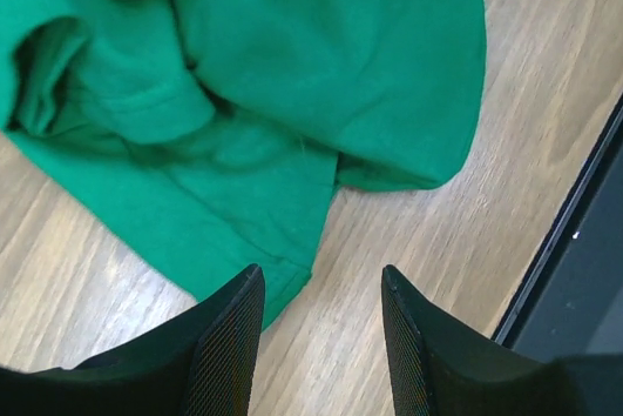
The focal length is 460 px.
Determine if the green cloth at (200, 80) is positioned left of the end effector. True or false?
true
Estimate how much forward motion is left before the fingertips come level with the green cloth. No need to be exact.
0.07 m
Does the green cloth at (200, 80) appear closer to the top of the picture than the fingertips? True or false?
true
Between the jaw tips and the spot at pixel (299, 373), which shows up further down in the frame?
the spot at pixel (299, 373)
